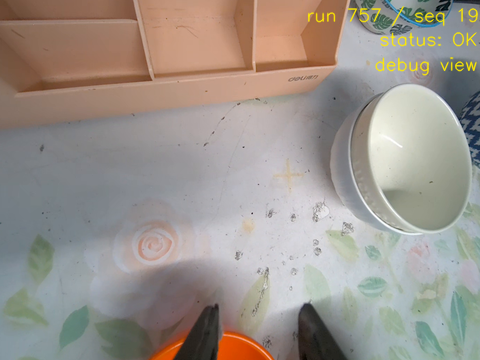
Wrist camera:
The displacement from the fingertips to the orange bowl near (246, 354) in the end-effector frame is 9 mm to the left, 83 mm down and 25 mm forward.
